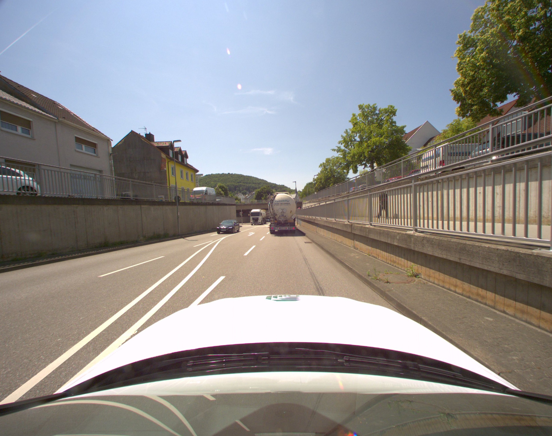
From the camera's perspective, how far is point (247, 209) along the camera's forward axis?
73569 millimetres

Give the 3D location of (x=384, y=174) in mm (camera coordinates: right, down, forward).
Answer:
(6737, -2675, 13346)

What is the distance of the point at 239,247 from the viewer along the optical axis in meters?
10.9

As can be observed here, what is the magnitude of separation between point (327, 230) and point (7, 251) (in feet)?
46.9

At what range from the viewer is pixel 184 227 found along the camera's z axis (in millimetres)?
20300

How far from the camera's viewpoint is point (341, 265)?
21.5ft

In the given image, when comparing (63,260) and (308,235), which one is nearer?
(63,260)

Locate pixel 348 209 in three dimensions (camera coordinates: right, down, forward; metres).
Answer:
(3.15, -0.34, 9.43)

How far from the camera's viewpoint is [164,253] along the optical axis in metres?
9.61

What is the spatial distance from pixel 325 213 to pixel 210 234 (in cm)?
1198

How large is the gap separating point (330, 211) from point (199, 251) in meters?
8.03

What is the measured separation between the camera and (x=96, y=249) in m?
10.4

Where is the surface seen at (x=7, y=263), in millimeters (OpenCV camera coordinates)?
(-9459, 1592, 7161)

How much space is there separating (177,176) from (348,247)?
113ft

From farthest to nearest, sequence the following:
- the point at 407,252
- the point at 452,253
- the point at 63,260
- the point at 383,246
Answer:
1. the point at 63,260
2. the point at 383,246
3. the point at 407,252
4. the point at 452,253

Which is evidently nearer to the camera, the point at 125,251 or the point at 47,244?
the point at 47,244

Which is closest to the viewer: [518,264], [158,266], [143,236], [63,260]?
[518,264]

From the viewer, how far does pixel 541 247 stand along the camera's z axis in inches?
95.1

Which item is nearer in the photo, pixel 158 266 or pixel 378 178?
pixel 158 266

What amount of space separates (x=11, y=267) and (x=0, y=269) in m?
0.21

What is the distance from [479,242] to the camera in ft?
10.3

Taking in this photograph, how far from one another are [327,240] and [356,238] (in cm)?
376

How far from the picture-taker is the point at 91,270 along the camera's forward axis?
6.39 metres
